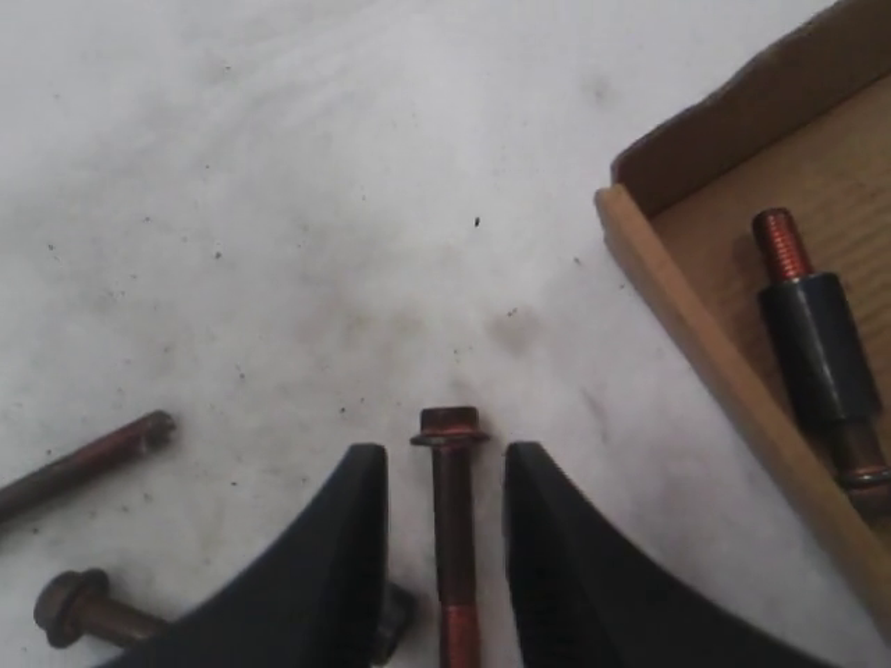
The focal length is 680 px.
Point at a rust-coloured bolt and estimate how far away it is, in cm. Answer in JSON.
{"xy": [75, 608], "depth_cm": 17.6}
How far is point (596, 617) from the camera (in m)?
0.068
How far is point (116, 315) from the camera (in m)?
0.209
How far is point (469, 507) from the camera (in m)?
0.168
